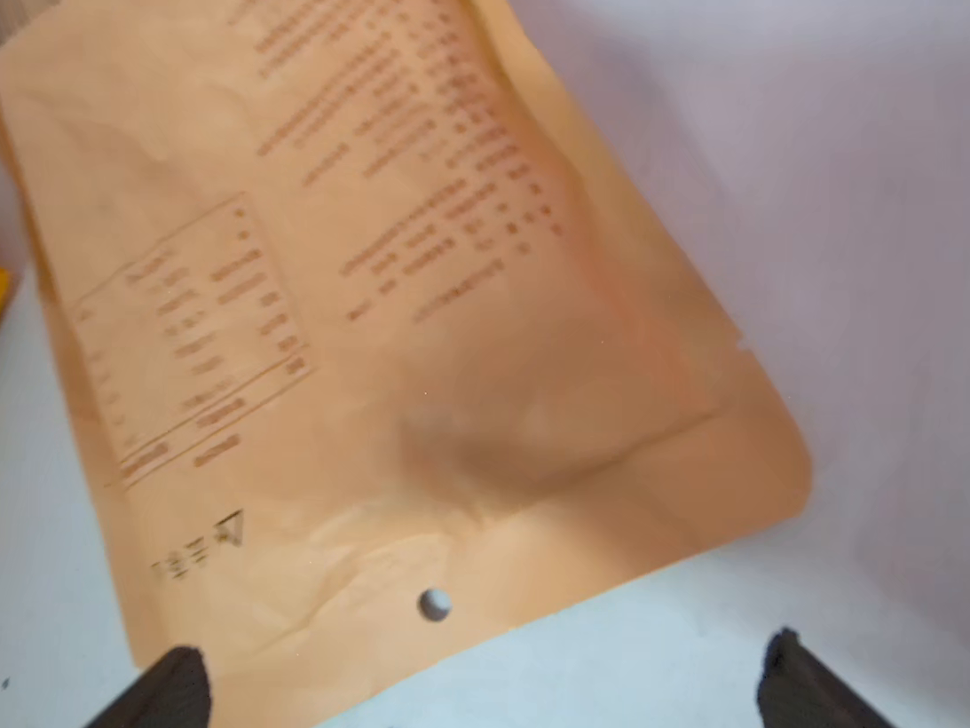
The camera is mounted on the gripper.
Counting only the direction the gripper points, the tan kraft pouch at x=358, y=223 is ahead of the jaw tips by 80 millimeters.
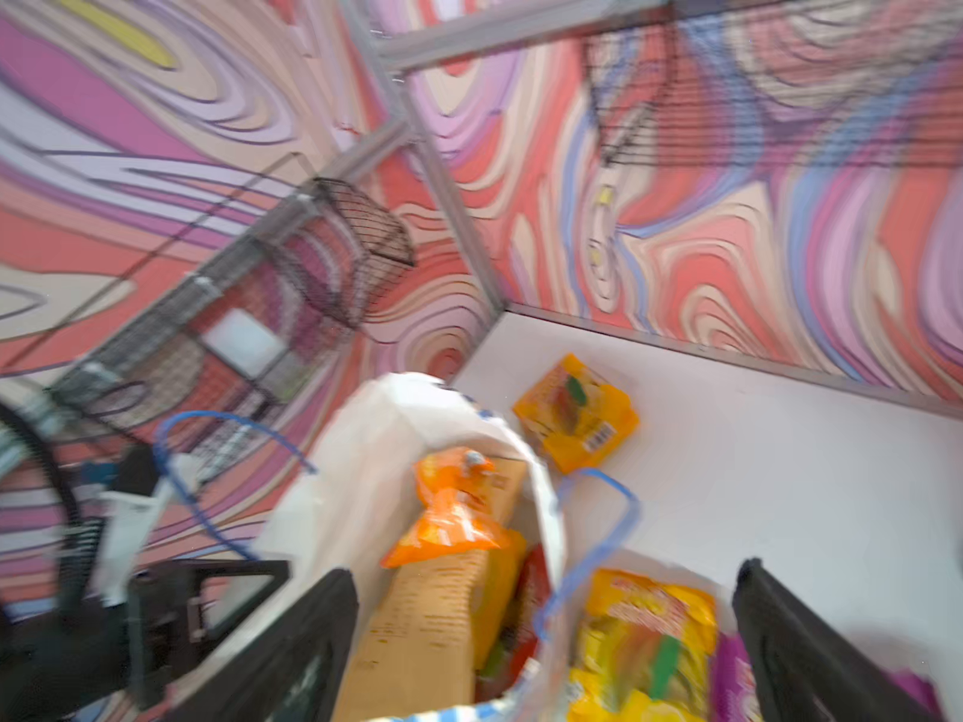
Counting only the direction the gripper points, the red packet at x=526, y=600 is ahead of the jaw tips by 206 millimeters.
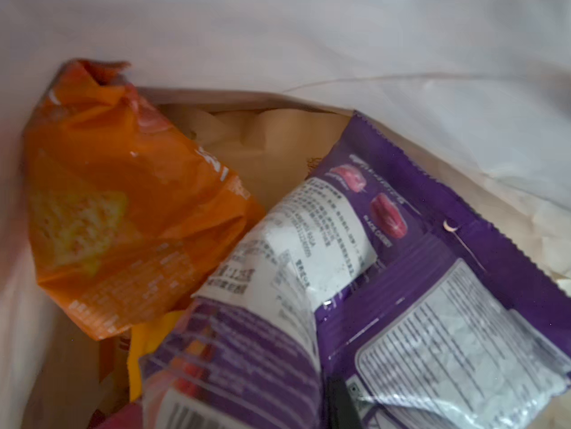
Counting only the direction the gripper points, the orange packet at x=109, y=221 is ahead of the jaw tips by 30 millimeters.
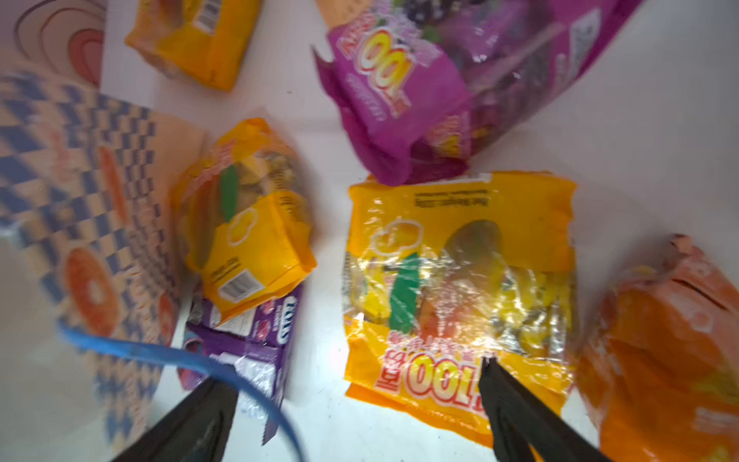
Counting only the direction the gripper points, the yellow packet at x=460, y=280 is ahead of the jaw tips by 73 millimeters.
